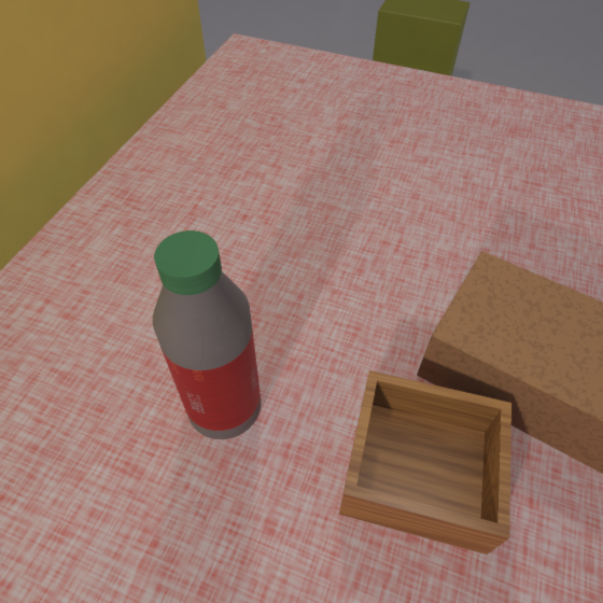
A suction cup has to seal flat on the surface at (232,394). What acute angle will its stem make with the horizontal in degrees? 0
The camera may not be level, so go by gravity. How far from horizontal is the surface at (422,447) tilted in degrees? 0
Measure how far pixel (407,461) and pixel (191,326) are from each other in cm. 17.4
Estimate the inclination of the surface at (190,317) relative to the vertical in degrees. 23
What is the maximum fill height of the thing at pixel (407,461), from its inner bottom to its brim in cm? 3.5
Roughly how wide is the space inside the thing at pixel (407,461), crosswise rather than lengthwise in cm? 7.0
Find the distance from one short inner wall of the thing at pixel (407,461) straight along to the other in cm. 7.8
